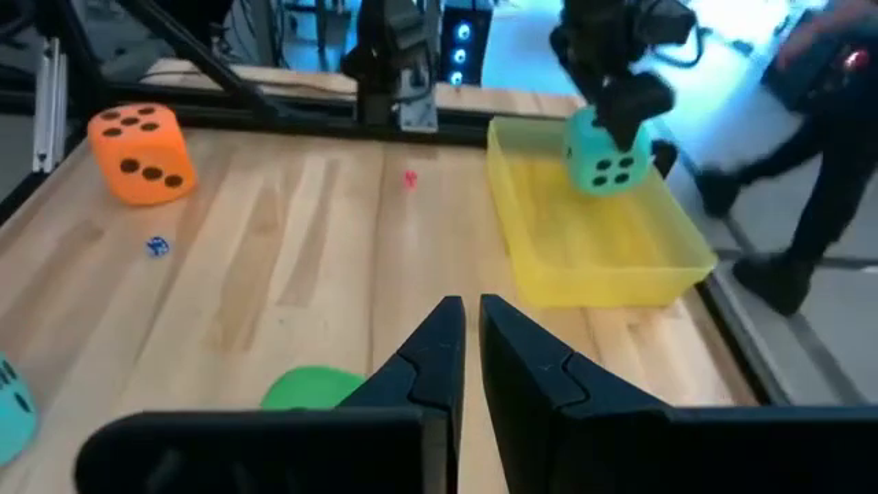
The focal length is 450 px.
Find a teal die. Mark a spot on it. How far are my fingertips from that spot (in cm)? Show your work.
Where the fingertips would meet: pixel (479, 320), depth ≈ 10.9 cm
Teal die: pixel (608, 170), depth ≈ 49.8 cm
Forward = object depth - fingertip depth = 49.8 - 10.9 = 38.9 cm
Right of the fingertips ≈ 18.2 cm
Down from the fingertips ≈ -10.0 cm
Distance = √(forward² + right² + down²) = √(38.9² + 18.2² + (-10.0)²) = 44.1 cm
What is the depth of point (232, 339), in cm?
38.4
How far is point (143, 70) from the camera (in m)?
0.649
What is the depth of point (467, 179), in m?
0.578
